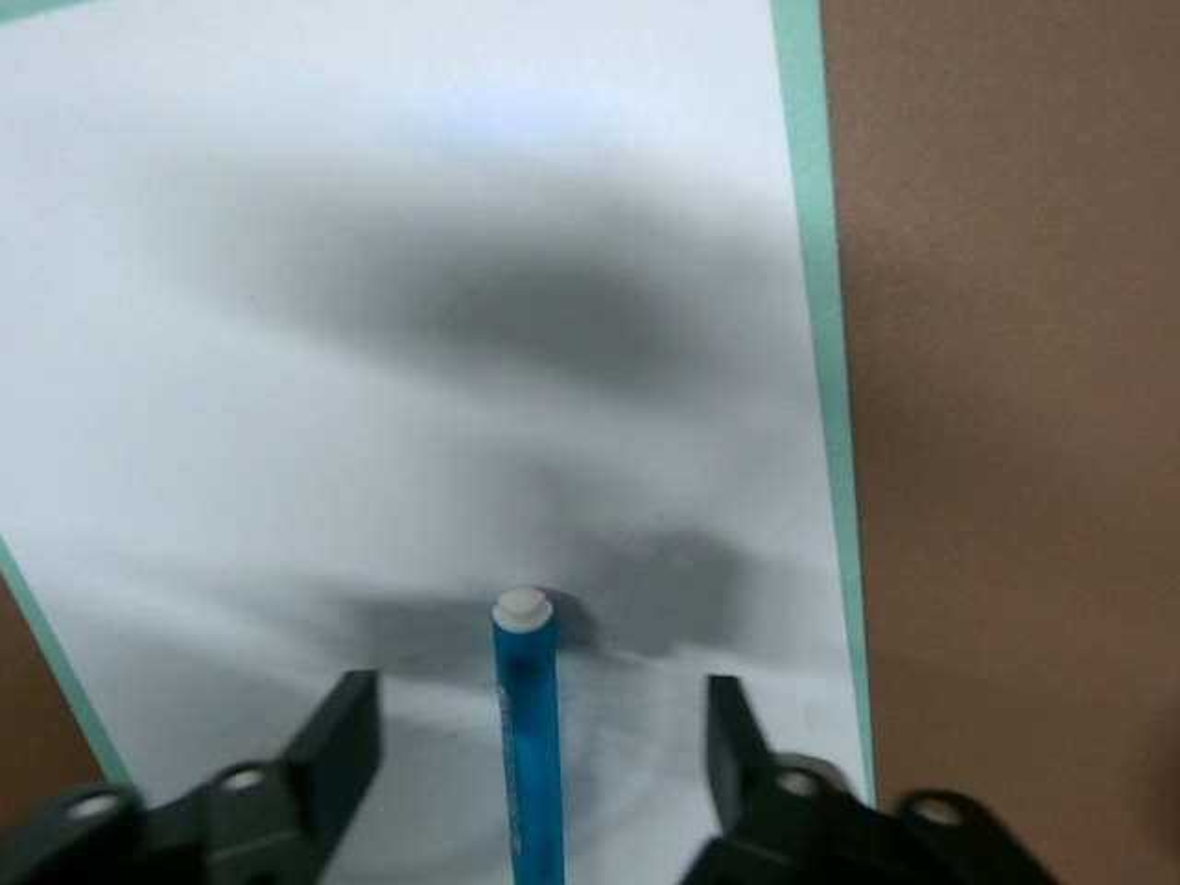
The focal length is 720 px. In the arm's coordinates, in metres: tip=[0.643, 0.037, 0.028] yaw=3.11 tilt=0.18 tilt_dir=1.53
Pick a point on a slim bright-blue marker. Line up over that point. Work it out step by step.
Slim bright-blue marker: pixel (526, 738)
Spot straight below the gripper: (551, 660)
Offset right in the picture ≈ -0.007 m
Offset up in the picture ≈ -0.023 m
Picture right, in the arm's axes = (cos(yaw), sin(yaw)) = (cos(3.11), sin(3.11)) = (-1.000, 0.032)
Picture up, in the arm's axes = (-sin(yaw), cos(yaw)) = (-0.032, -1.000)
Move = offset right × picture right + offset up × picture up = -0.007 × (-1.000, 0.032) + (-0.023) × (-0.032, -1.000) = (0.008, 0.023) m
Goal = tip + move = (0.643, 0.037) + (0.008, 0.023) = (0.651, 0.060) m
Distance to move = √(0.008² + 0.023²) = 0.024 m
Lined up already (within 0.02 m)? 0.024 ≥ 0.02, so no
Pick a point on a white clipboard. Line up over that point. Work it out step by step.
White clipboard: pixel (461, 332)
Spot straight below the gripper: (551, 660)
Offset right in the picture ≈ -0.019 m
Offset up in the picture ≈ 0.081 m
Picture right, in the arm's axes = (cos(yaw), sin(yaw)) = (cos(3.11), sin(3.11)) = (-1.000, 0.032)
Picture up, in the arm's axes = (-sin(yaw), cos(yaw)) = (-0.032, -1.000)
Move = offset right × picture right + offset up × picture up = -0.019 × (-1.000, 0.032) + 0.081 × (-0.032, -1.000) = (0.016, -0.082) m
Goal = tip + move = (0.643, 0.037) + (0.016, -0.082) = (0.659, -0.045) m
Distance to move = √(0.016² + (-0.082)²) = 0.084 m
Lined up already (within 0.02 m)? 0.084 ≥ 0.02, so no
